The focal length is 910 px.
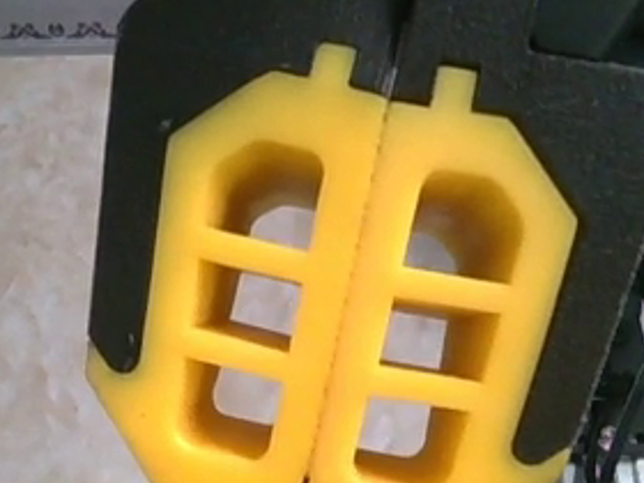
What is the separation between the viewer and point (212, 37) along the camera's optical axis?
0.086 m

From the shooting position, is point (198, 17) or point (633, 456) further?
point (633, 456)

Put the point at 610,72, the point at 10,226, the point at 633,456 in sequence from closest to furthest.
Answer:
the point at 610,72 → the point at 633,456 → the point at 10,226

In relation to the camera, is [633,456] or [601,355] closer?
[601,355]

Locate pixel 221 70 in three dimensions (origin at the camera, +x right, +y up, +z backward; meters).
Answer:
(-0.010, 0.016, -0.086)

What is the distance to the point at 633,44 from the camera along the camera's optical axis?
124 millimetres

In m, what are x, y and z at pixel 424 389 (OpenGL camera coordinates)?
(0.010, -0.015, -0.092)

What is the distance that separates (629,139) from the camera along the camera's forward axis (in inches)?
3.30

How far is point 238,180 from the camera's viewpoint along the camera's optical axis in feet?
0.304

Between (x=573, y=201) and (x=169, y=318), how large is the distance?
0.041 meters

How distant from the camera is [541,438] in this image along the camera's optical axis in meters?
0.092

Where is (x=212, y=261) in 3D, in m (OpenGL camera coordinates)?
(-0.011, -0.002, -0.090)

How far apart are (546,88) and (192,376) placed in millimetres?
46

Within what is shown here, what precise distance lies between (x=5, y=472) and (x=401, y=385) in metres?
0.472

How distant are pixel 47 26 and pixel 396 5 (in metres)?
0.769

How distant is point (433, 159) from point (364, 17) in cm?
1.5

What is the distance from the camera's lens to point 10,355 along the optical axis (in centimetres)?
55.4

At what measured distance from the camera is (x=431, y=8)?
0.082m

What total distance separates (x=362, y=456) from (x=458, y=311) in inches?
0.77

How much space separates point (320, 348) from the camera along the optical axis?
91 mm

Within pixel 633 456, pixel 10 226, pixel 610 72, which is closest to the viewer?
pixel 610 72

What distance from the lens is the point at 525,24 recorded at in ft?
0.269
